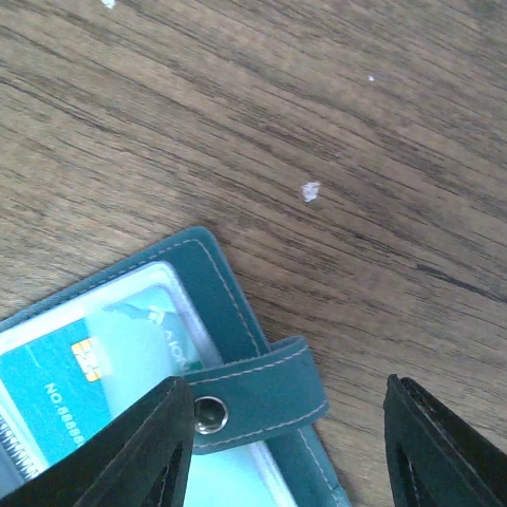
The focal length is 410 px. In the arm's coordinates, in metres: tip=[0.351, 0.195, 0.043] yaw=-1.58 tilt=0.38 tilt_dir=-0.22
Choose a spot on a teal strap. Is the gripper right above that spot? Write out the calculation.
Teal strap: pixel (271, 393)
Going straight down, the gripper lands at: (287, 389)
Gap right in the image ≈ -0.004 m
Gap up in the image ≈ 0.000 m
Image right, in the arm's axes = (cos(yaw), sin(yaw)) = (cos(-1.58), sin(-1.58)) = (-0.009, -1.000)
Image up, in the arm's axes = (-sin(yaw), cos(yaw)) = (1.000, -0.009)
Move = gap right · image right + gap up · image up = -0.004 · (-0.009, -1.000) + 0.000 · (1.000, -0.009) = (0.000, 0.004) m
Goal = tip + move = (0.351, 0.195) + (0.000, 0.004) = (0.351, 0.199) m
Length of the move = √(0.000² + 0.004²) = 0.004 m
Lined up (within 0.02 m)? 0.004 < 0.02, so yes
